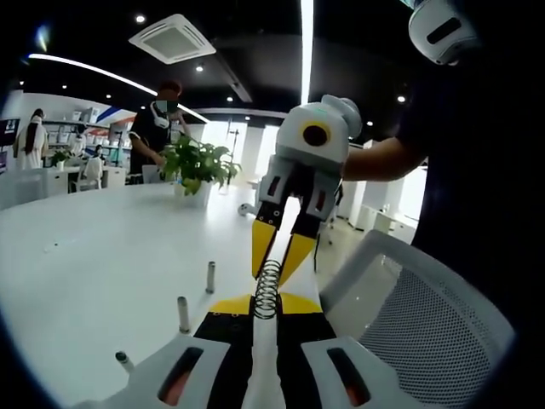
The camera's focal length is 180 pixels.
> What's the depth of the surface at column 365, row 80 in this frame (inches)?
88.1 in
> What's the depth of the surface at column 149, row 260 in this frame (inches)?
12.0 in
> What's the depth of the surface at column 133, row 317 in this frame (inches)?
6.2 in
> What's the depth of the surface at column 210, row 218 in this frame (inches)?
26.6 in
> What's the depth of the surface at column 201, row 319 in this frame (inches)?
8.1 in
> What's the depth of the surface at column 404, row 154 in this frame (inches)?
11.3 in
